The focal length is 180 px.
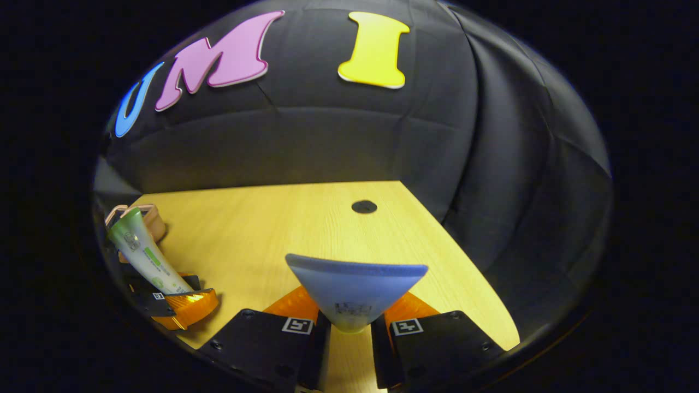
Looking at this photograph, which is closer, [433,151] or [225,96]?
[225,96]

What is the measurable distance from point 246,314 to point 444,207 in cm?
69.4

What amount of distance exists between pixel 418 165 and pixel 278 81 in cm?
46.3

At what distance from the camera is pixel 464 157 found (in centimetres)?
50.1

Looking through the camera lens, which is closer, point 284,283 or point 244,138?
point 284,283

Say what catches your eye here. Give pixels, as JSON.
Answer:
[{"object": "pale tube", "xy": [354, 292]}]

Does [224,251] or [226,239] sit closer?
[224,251]

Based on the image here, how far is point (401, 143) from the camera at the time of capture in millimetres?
444

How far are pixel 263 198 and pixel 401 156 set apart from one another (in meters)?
0.394

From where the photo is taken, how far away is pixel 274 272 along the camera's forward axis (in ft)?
0.689

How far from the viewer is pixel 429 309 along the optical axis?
82 mm

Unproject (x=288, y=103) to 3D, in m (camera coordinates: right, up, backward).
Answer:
(-0.138, 0.248, -0.313)

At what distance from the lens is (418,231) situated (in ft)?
1.014

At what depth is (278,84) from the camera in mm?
276

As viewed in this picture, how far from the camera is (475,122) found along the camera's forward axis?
0.428m

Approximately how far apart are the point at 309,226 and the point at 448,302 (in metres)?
0.271

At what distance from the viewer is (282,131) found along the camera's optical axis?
0.357 m

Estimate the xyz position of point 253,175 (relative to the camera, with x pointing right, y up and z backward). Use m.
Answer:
(-0.264, 0.081, -0.418)
